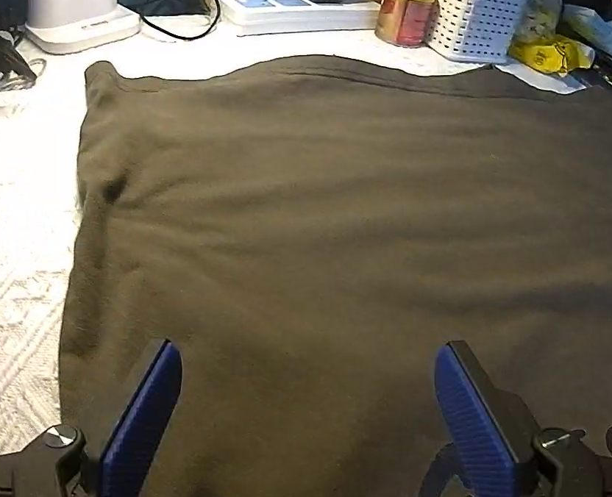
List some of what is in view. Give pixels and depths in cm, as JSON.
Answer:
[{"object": "garment", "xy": [387, 260], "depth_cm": 21.6}]

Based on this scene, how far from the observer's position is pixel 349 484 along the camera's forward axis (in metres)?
0.139

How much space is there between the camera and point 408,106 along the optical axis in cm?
32.7

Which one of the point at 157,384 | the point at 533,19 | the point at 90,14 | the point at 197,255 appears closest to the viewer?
the point at 157,384

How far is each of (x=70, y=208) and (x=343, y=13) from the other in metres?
0.361

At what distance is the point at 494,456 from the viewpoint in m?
0.075

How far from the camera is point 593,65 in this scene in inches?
20.40

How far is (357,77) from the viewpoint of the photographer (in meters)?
0.328

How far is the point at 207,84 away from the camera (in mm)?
295

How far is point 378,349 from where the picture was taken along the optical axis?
17.9 centimetres

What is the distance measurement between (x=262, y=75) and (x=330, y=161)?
0.096m

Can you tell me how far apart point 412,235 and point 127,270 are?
0.141 m

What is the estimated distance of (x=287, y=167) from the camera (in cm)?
25.2

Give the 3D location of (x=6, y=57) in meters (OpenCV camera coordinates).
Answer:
(-0.233, -0.145, 0.273)

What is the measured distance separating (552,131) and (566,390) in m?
0.259

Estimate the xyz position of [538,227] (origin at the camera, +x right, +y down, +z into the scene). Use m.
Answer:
(0.145, -0.012, 0.256)

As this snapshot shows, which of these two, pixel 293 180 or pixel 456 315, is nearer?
pixel 456 315

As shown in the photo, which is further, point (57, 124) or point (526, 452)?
point (57, 124)
